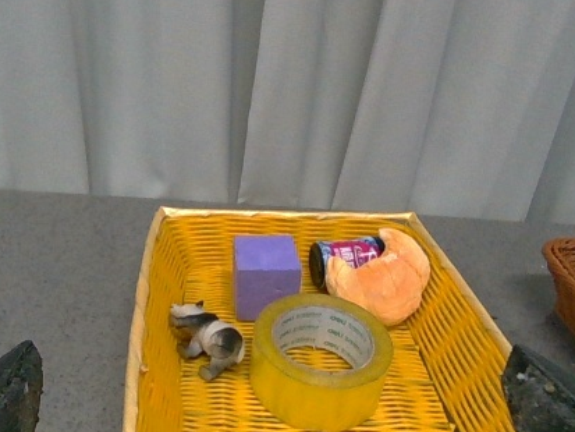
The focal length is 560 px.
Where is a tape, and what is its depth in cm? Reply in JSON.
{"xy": [329, 402], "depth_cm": 40.4}
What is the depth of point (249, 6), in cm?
61.8
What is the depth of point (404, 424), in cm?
43.3
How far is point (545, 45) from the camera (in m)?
0.615
